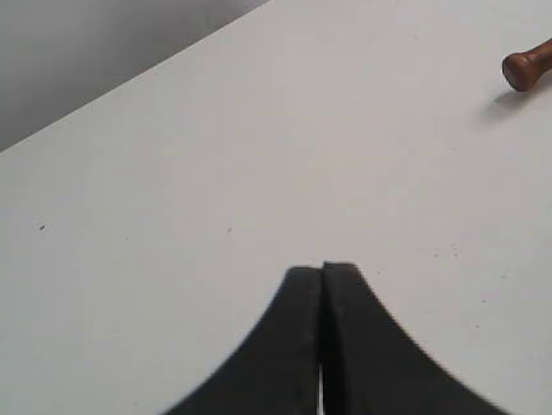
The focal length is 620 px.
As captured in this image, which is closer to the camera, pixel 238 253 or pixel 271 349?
pixel 271 349

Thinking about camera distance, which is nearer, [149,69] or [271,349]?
[271,349]

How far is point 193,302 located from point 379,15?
279 mm

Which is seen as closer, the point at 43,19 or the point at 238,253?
the point at 238,253

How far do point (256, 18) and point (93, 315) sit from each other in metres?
0.33

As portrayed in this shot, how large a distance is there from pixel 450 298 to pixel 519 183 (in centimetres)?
7.5

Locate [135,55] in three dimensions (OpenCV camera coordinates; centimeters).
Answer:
(-15.1, -16.4, 68.0)

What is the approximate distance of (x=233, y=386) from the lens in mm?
76

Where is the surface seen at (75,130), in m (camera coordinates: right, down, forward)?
(-0.188, -0.073, 0.600)

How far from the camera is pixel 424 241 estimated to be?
32.5 cm

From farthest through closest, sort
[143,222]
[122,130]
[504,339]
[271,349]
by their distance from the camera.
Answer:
[122,130] → [143,222] → [504,339] → [271,349]

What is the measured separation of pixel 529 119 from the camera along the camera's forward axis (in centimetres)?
34.8

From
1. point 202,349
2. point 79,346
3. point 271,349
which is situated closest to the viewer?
point 271,349

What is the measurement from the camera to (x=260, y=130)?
470mm

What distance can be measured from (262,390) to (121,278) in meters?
0.37

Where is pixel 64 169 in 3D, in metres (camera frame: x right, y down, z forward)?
(-0.184, -0.033, 0.561)

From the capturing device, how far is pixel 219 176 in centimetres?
45.3

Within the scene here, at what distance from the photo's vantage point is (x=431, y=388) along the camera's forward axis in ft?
0.24

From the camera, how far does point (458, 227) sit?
320 mm

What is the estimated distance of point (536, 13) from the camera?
415mm

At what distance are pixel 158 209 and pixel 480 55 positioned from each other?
0.822 ft

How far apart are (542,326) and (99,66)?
54.8 cm

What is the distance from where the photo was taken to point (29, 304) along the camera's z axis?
1.494 feet
